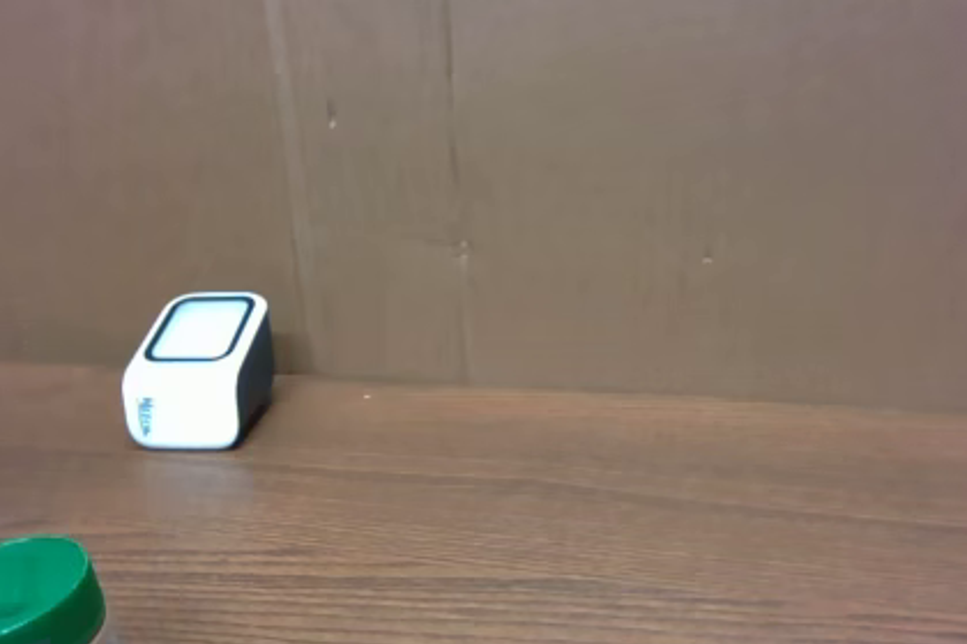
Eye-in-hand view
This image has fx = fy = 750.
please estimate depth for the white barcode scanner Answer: 549 mm
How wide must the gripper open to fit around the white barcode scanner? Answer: 110 mm
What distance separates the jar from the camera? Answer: 278 mm
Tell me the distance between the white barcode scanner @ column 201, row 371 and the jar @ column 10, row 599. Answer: 290 mm
